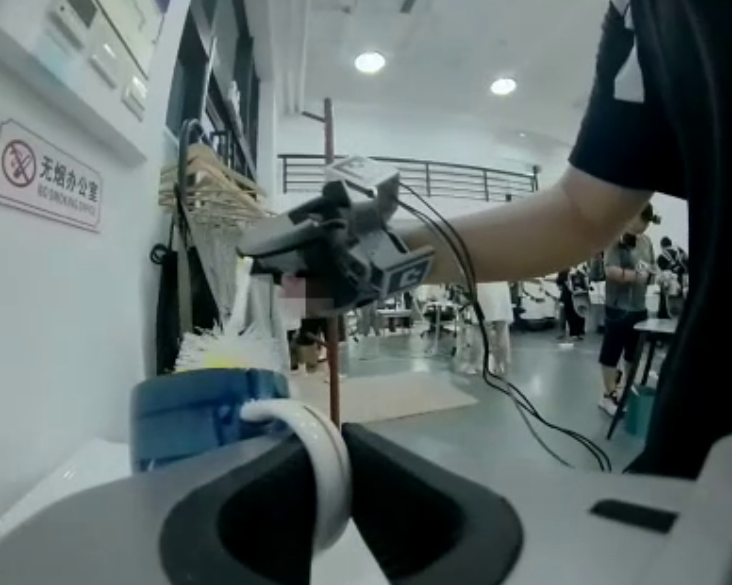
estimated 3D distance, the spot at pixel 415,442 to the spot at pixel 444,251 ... 1.73 meters.
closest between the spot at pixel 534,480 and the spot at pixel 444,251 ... The spot at pixel 444,251.
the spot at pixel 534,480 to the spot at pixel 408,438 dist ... 0.78 meters.
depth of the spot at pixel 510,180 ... 5.95 meters.
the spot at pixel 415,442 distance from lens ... 1.69 meters.
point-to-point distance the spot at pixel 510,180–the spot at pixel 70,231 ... 7.21 meters.
